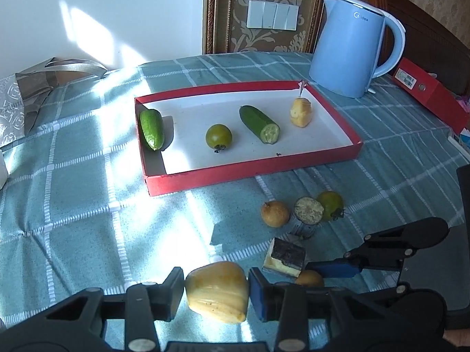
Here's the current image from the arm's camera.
The brown round fruit @ x=275, y=214 sits 0.263 m from the camera.
The real-world width of the brown round fruit @ x=275, y=214 is close to 0.031 m.
The camera's distance to the blue kettle comes out to 0.436 m.
